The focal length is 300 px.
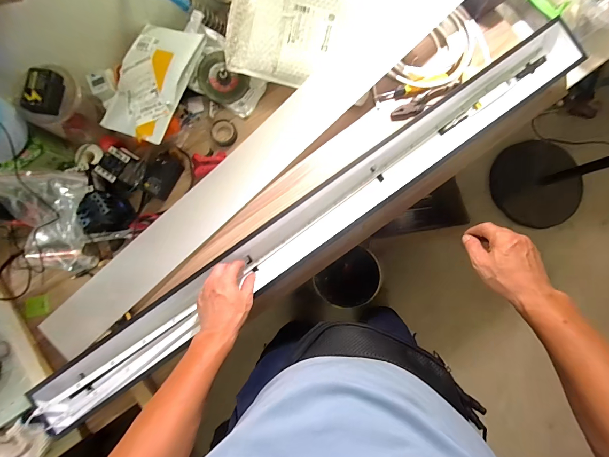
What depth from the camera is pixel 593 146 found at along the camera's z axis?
1.233m

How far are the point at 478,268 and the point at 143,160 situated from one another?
2.011ft

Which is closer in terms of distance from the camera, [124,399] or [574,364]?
[574,364]

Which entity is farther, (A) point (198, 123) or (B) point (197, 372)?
(A) point (198, 123)

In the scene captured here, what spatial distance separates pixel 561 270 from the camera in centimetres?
150.3

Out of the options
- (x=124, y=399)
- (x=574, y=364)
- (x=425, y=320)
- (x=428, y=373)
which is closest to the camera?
(x=574, y=364)

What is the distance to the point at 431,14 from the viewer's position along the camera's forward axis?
617 mm

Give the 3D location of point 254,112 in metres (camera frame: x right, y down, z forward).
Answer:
(-0.109, -0.251, 0.651)

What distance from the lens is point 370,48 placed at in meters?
0.600

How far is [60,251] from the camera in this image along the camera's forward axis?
1.963 ft

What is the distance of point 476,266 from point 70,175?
0.716 meters

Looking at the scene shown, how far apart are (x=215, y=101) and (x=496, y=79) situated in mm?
583

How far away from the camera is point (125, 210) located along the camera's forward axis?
60.6cm

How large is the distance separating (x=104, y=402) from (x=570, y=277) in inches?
76.25

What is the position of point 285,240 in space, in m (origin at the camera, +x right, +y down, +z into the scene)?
(-0.039, 0.024, 0.600)

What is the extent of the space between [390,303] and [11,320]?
1195 millimetres

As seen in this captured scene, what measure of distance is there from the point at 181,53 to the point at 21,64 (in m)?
0.263

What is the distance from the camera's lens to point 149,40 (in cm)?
59.9

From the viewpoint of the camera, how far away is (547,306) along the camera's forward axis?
360 mm

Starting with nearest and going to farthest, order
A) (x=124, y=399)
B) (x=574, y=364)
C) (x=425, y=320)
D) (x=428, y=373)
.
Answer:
1. (x=574, y=364)
2. (x=428, y=373)
3. (x=124, y=399)
4. (x=425, y=320)

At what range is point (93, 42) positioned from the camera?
581 millimetres

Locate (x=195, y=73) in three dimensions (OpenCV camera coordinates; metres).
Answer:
(-0.227, -0.322, 0.626)

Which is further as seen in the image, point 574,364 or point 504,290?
point 504,290
